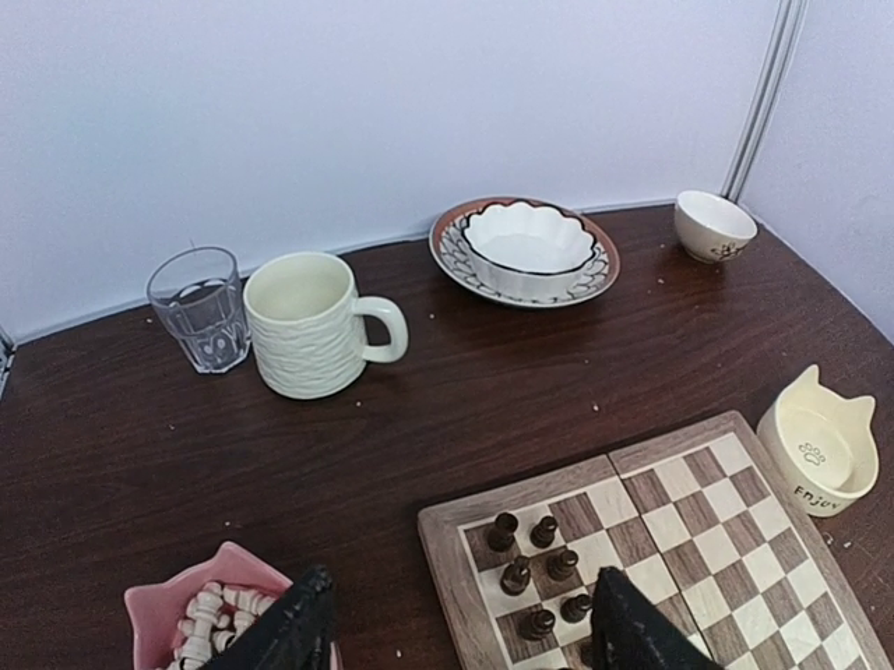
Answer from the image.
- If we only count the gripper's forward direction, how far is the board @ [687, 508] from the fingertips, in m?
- 0.163 m
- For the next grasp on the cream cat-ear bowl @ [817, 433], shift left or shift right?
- Right
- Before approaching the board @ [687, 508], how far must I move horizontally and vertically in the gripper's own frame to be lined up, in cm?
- Right 16.1 cm; down 14.1 cm
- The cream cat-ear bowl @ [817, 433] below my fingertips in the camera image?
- No
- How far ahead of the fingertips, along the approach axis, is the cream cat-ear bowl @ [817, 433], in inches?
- 9.4 in
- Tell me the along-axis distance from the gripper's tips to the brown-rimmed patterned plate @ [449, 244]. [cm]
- 42.6 cm
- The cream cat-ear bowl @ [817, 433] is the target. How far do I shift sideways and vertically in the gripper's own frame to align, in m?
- Right 0.346 m; down 0.139 m
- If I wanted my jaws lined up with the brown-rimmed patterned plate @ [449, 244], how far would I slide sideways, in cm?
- Left 1.7 cm
